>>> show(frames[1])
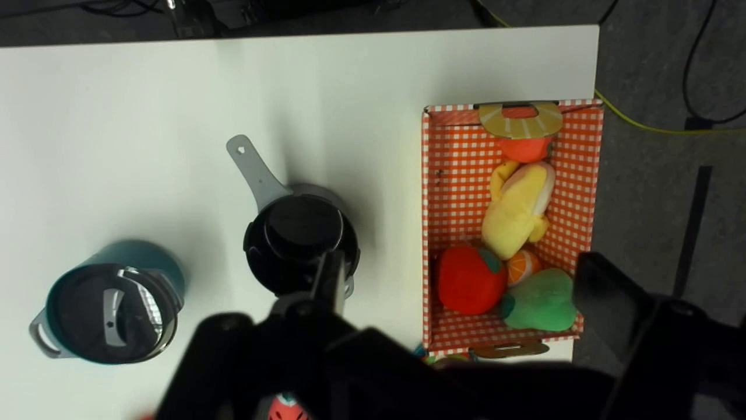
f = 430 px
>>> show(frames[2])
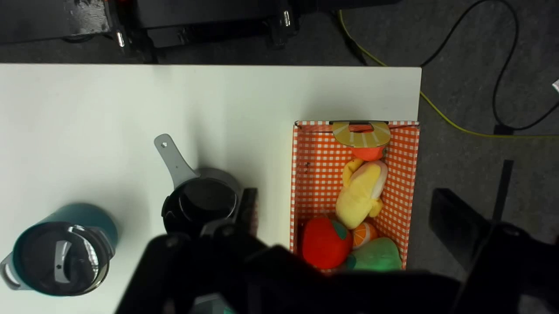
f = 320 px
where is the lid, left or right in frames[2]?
left
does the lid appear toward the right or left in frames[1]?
left
